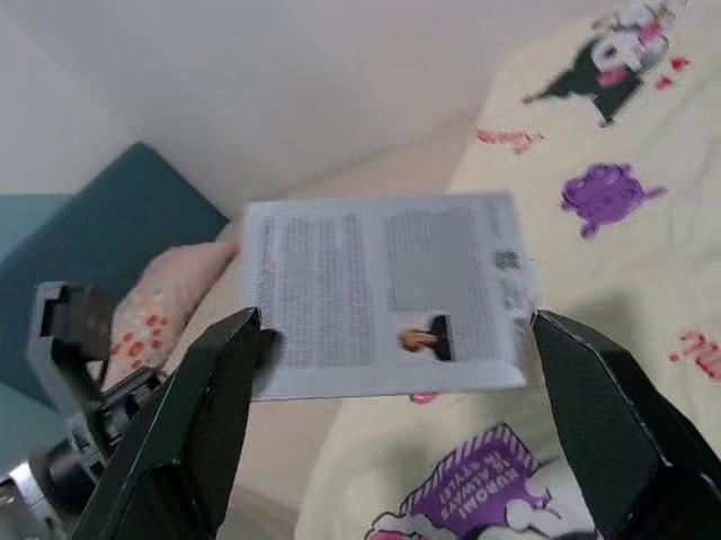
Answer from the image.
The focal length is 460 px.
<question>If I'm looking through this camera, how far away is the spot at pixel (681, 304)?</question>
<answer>0.356 metres</answer>
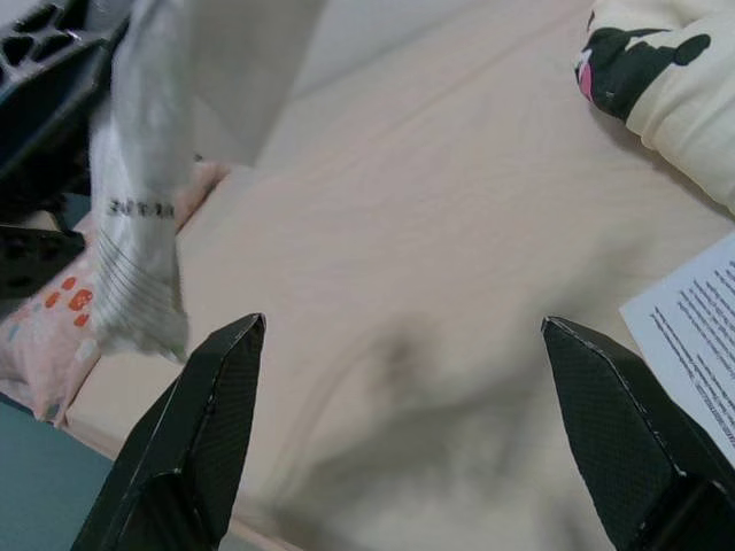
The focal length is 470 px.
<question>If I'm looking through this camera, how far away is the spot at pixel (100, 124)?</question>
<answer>0.104 metres</answer>
